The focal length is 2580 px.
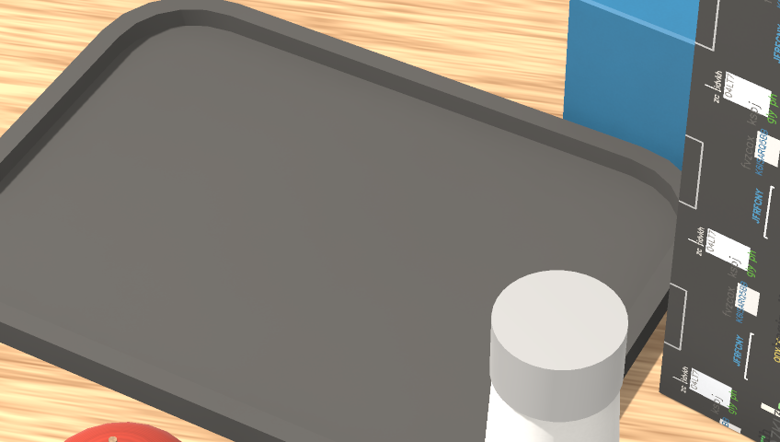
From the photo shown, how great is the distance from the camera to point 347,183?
925mm

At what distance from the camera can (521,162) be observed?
0.933 meters

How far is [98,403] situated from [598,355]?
33.1 centimetres

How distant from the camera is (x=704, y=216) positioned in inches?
31.19

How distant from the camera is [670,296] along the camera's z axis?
0.825 metres

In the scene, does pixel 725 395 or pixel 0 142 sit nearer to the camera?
pixel 725 395

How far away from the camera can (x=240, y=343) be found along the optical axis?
871 millimetres

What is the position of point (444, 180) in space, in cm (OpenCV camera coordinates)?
(2.0, -1.5, 92.6)

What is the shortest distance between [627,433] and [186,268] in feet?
0.542

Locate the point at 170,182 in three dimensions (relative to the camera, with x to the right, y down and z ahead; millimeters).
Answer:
(-79, -14, 926)

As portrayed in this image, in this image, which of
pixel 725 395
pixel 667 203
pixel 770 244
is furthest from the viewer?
pixel 667 203

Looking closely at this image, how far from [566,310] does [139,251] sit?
35.6 cm

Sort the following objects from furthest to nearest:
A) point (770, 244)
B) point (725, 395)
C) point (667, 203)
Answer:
1. point (667, 203)
2. point (725, 395)
3. point (770, 244)

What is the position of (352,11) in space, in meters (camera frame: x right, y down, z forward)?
(-0.014, -0.081, 0.997)

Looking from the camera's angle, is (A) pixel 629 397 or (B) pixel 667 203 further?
(B) pixel 667 203

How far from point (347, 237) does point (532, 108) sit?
0.291 feet

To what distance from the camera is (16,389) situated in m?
0.860

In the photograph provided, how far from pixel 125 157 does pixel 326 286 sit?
0.322 feet

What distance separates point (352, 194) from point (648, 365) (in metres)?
0.127

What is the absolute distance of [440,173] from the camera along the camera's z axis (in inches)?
36.57

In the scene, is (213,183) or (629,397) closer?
(629,397)

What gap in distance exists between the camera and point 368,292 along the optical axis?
0.887m

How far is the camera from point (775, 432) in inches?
32.80
